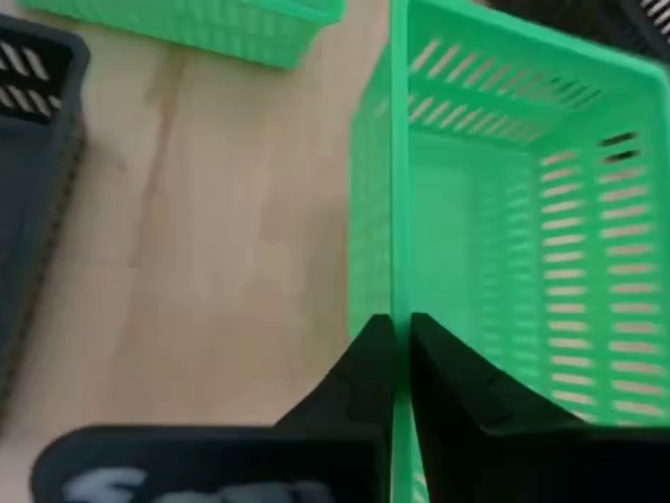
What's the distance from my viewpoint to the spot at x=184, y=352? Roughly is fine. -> 184 millimeters.
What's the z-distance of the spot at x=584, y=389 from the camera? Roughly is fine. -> 165 millimeters.
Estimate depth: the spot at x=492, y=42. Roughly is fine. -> 137 millimeters.
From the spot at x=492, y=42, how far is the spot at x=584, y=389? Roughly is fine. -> 128 millimeters.
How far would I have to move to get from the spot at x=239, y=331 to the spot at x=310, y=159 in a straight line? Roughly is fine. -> 83 millimeters.
